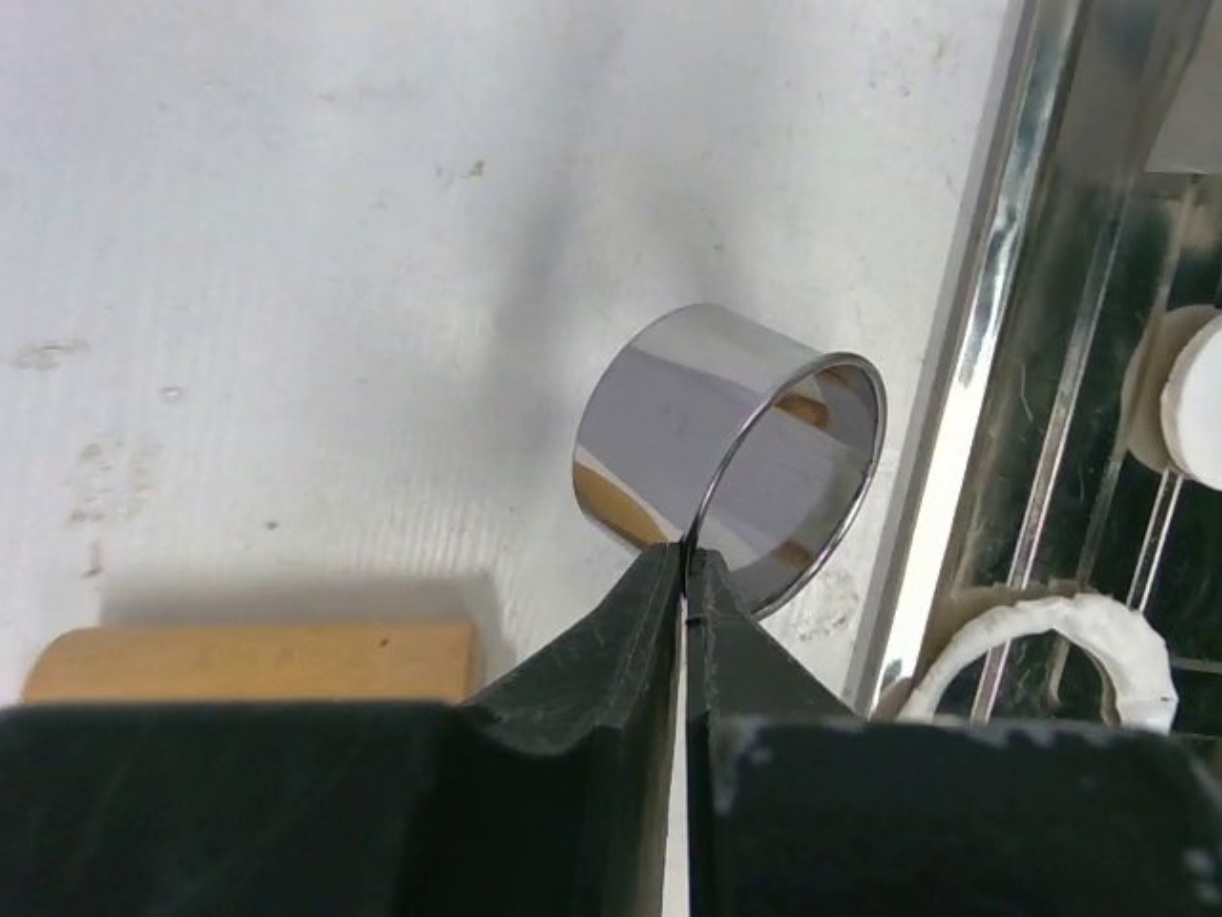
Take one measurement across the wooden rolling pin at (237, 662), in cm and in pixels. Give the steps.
True span ≈ 9.5 cm
Endpoints: (37, 662), (478, 662)
Span in pixels = 478 - 37 = 441 px
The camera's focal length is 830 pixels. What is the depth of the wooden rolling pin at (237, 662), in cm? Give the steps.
Distance from the camera = focal length * true span / span in pixels = 830 * 9.5 / 441 = 17.9 cm
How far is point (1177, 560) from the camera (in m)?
0.263
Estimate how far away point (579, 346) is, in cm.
21.6
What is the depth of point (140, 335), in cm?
19.6
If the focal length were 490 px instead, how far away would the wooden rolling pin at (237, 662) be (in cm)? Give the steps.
Distance from the camera = focal length * true span / span in pixels = 490 * 9.5 / 441 = 10.6 cm
